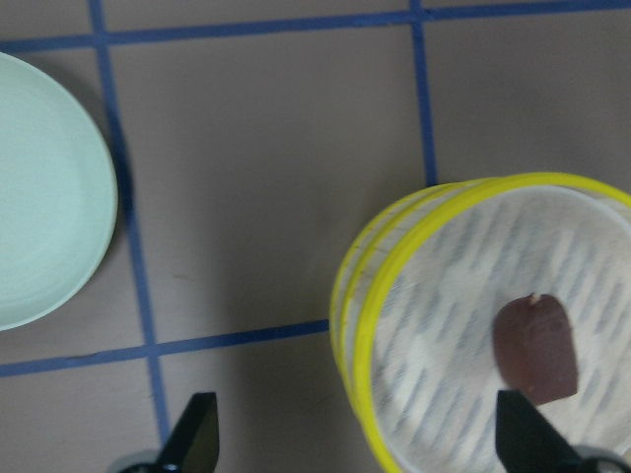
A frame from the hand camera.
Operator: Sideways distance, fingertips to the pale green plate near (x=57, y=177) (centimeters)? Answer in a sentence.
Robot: The left/right gap between the gripper fingers and the pale green plate measures 22.0 centimeters left.
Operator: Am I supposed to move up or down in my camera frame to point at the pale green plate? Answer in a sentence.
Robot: To aim directly at the pale green plate, the end effector must shift, in its own camera frame, up.
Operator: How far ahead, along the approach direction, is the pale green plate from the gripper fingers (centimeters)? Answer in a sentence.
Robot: Only counting the approach direction, the pale green plate is forward of the fingertip plane by 21.2 centimeters.
